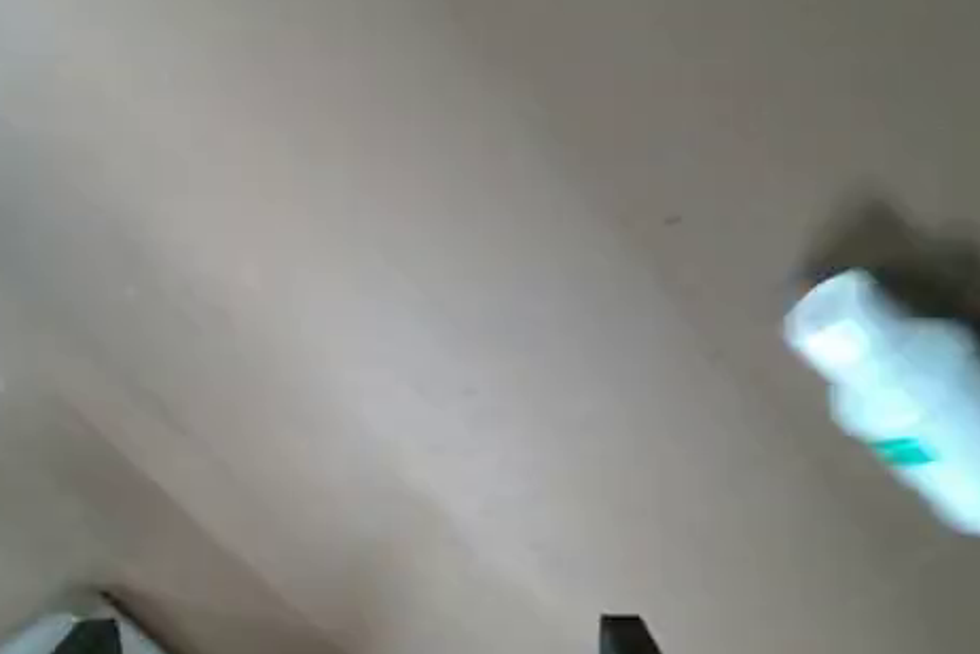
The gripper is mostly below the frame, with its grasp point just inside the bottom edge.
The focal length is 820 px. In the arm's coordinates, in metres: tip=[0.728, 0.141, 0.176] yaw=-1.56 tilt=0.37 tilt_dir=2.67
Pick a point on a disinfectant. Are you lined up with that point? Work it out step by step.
Disinfectant: at (928, 409)
Where the gripper would land: (470, 290)
Gap right in the picture ≈ 0.151 m
Gap up in the picture ≈ -0.018 m
Picture right, in the arm's axes = (cos(yaw), sin(yaw)) = (cos(-1.56), sin(-1.56)) = (0.011, -1.000)
Picture up, in the arm's axes = (-sin(yaw), cos(yaw)) = (1.000, 0.011)
Move = gap right × picture right + gap up × picture up = 0.151 × (0.011, -1.000) + (-0.018) × (1.000, 0.011) = (-0.016, -0.151) m
Target = tip + move = (0.728, 0.141) + (-0.016, -0.151) = (0.712, -0.010) m
Length of the move = √((-0.016)² + (-0.151)²) = 0.152 m
Lined up (within 0.02 m)? 0.152 ≥ 0.02, so no
